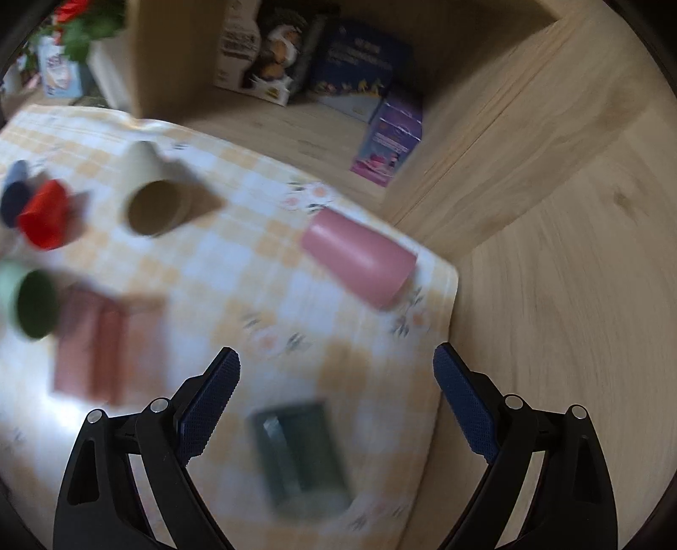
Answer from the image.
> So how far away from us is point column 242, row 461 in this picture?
It's roughly 17.7 centimetres from the lens.
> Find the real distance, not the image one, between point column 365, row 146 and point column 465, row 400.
Best guess: 36.0 centimetres.
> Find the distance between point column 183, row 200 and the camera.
Around 22.1 centimetres.
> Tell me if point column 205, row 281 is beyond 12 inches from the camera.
Nope.
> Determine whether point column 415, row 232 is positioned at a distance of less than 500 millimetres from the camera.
Yep.
